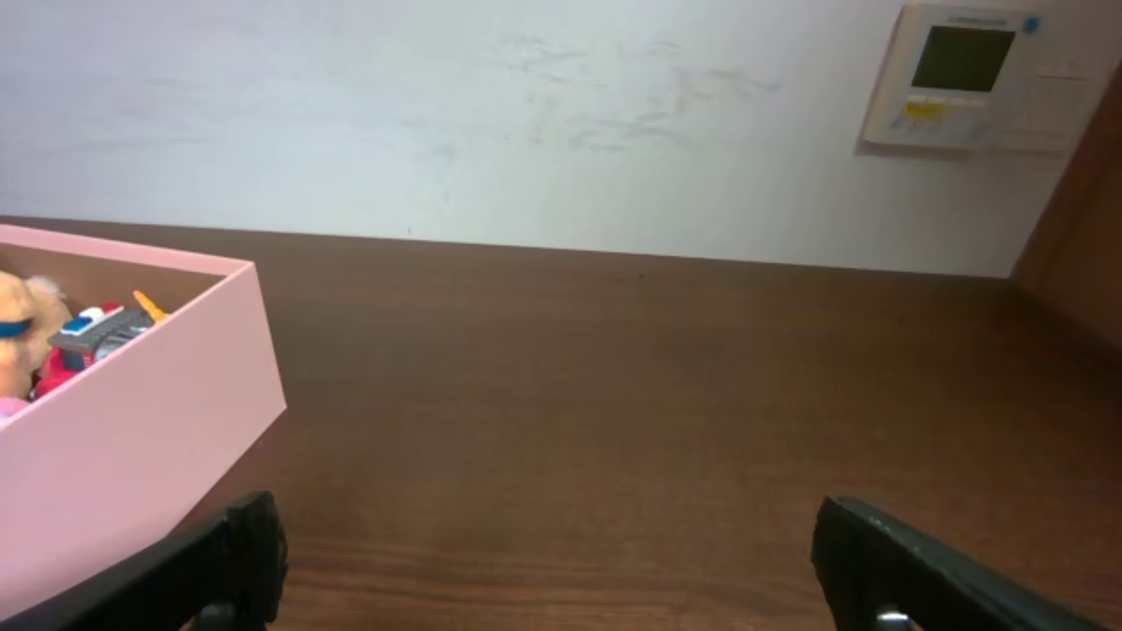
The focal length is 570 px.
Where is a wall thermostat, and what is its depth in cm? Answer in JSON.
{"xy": [959, 60], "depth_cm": 52.0}
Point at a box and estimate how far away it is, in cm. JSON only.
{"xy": [123, 446], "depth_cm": 24.4}
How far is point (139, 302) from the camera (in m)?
0.34
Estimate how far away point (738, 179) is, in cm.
58.9
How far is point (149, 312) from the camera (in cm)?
31.4
